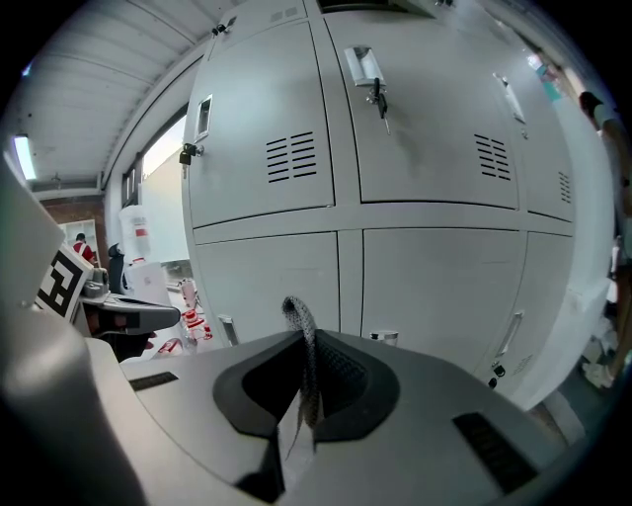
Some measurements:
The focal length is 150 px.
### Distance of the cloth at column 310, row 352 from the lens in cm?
about 9.3 centimeters

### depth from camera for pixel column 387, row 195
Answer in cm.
about 16.2 centimeters

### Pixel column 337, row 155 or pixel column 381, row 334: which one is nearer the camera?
pixel column 337, row 155

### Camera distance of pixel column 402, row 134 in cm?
about 14.1 centimeters

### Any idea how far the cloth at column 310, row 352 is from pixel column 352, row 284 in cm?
about 11.5 centimeters

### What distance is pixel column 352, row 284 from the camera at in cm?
about 19.1 centimeters

